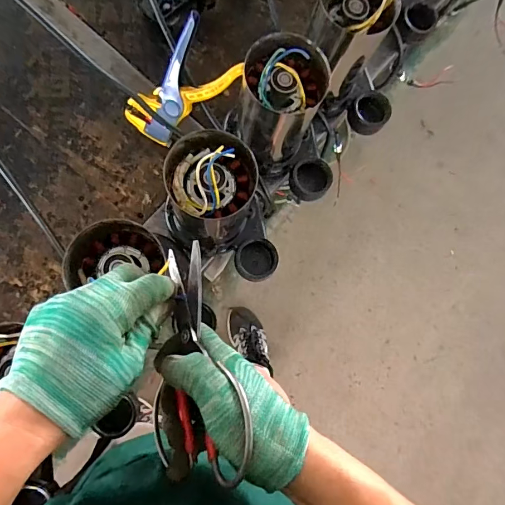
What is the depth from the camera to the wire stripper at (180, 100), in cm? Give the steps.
Opposite edges: (159, 144), (242, 62)
Real size across the view: about 14.7 cm
Size in the image = sqrt((242 - 159)^2 + (144 - 62)^2) = 117 px
Focal length: about 420 px
Depth = focal length * real size / size in the image = 420 * 14.7 / 117 = 52.8 cm
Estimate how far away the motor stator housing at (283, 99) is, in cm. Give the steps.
Opposite edges: (318, 47), (259, 164)
Real size across the view: about 15.9 cm
Size in the image = sqrt((318 - 259)^2 + (164 - 47)^2) = 131 px
Depth = focal length * real size / size in the image = 420 * 15.9 / 131 = 51.0 cm
